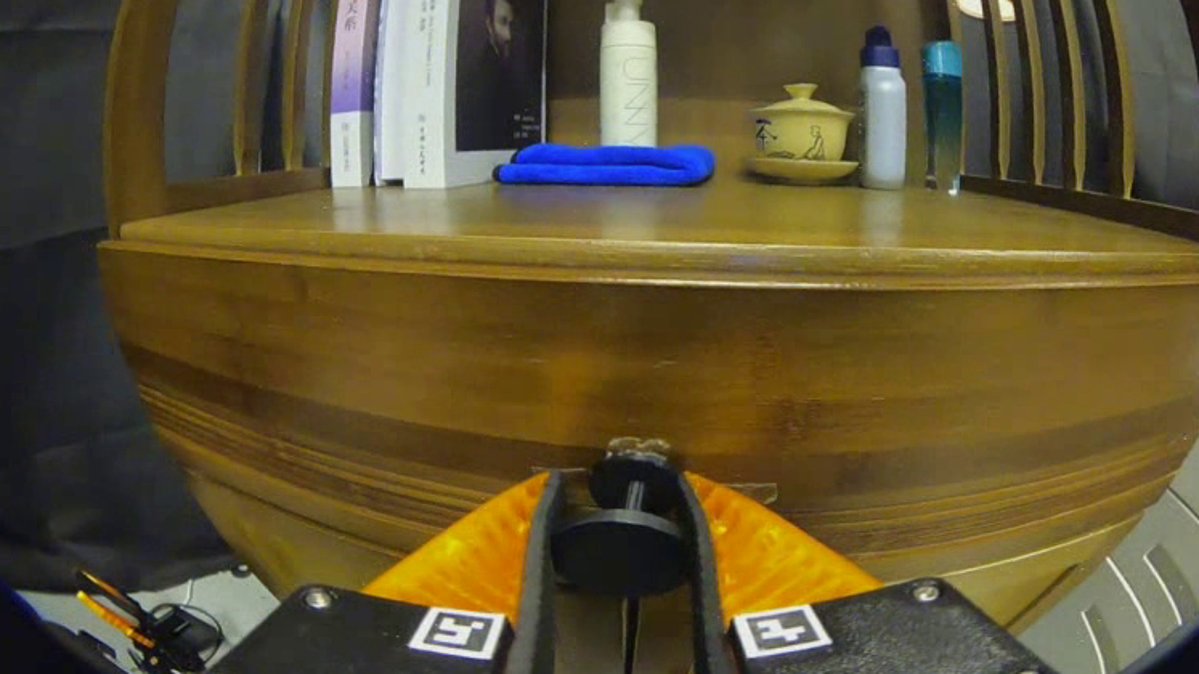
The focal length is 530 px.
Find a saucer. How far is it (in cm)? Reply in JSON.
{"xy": [784, 169], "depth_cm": 34.1}
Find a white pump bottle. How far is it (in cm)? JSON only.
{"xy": [626, 32], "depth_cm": 35.3}
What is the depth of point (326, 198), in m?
0.269
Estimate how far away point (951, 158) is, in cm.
34.8
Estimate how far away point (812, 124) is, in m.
0.329
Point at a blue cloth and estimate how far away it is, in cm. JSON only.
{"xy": [548, 164], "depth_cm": 33.6}
